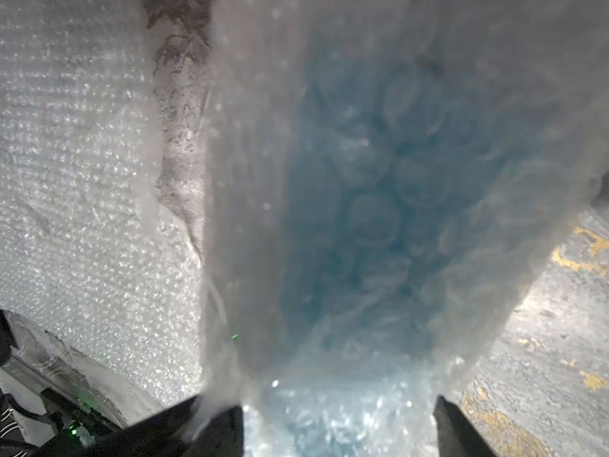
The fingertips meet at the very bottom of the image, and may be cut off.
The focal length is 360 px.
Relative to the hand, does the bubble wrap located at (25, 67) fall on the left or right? left
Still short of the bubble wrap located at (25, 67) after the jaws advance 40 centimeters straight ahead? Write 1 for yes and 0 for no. 0
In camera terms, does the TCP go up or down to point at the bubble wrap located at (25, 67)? up
